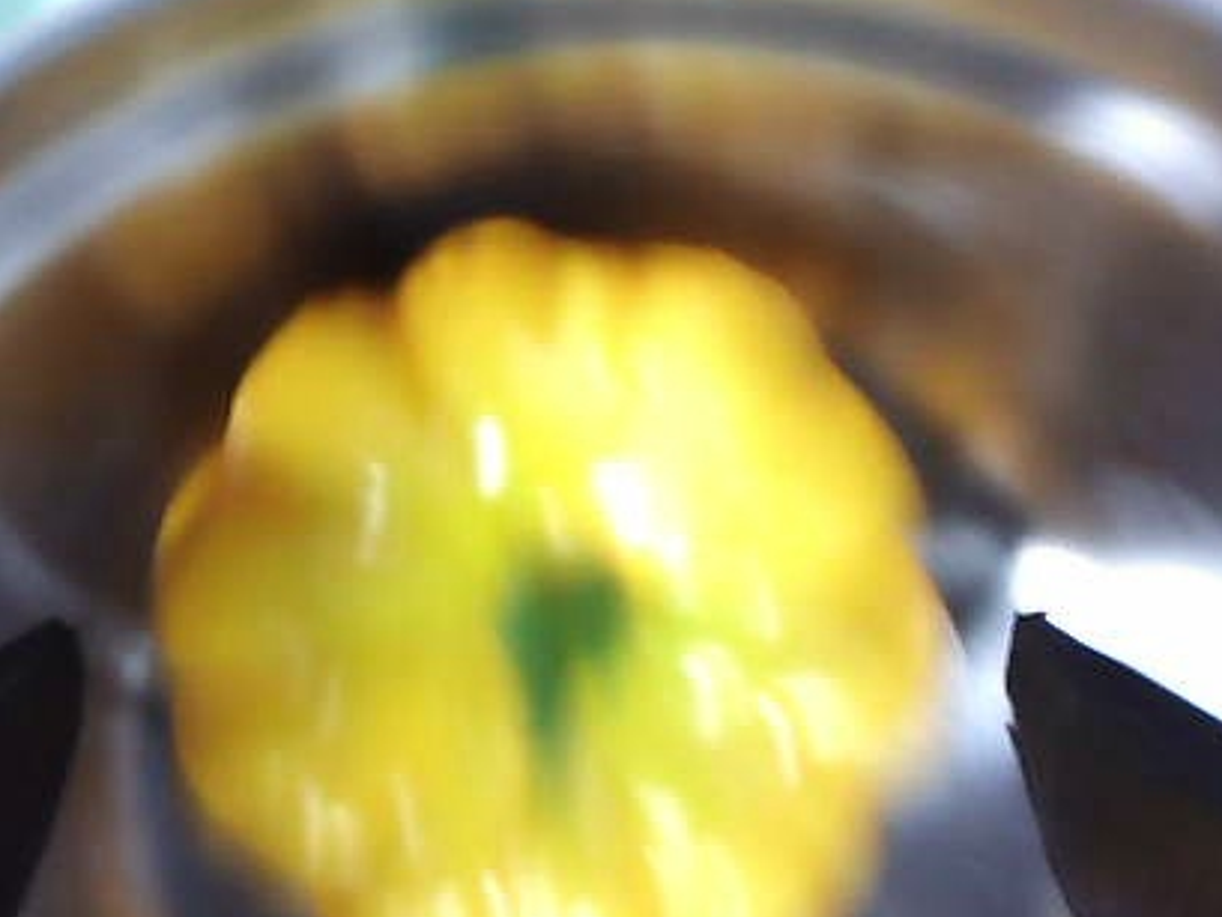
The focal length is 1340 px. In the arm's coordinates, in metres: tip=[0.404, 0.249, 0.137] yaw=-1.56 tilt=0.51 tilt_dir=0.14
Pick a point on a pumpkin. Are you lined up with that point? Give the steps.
Pumpkin: pixel (551, 793)
Where the gripper would land: (554, 662)
Gap right in the image ≈ 0.000 m
Gap up in the image ≈ -0.010 m
Image right, in the arm's axes = (cos(yaw), sin(yaw)) = (cos(-1.56), sin(-1.56)) = (0.011, -1.000)
Image up, in the arm's axes = (-sin(yaw), cos(yaw)) = (1.000, 0.011)
Move = gap right × image right + gap up × image up = 0.000 × (0.011, -1.000) + (-0.010) × (1.000, 0.011) = (-0.010, 0.000) m
Target = tip + move = (0.404, 0.249) + (-0.010, 0.000) = (0.394, 0.249) m
Distance to move = √((-0.010)² + 0.000²) = 0.010 m
Lined up (within 0.02 m)? 0.010 < 0.02, so yes
